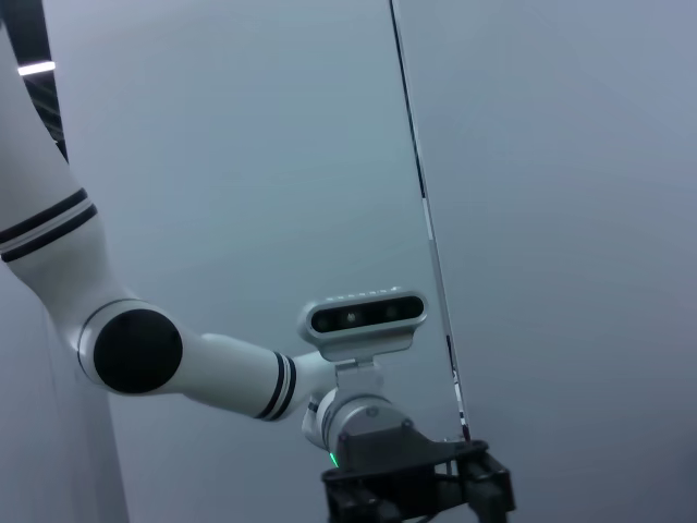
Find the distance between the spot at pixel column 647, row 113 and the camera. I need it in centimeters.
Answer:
71.9 centimeters
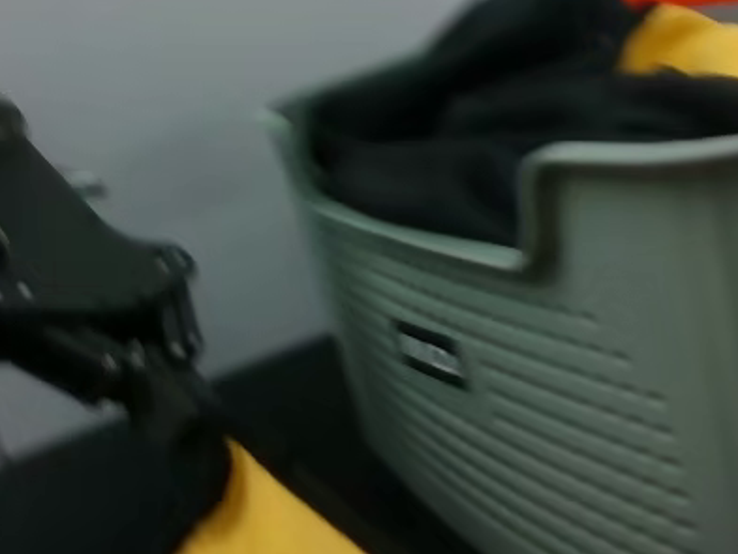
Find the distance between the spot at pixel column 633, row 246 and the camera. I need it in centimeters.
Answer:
30.9 centimeters
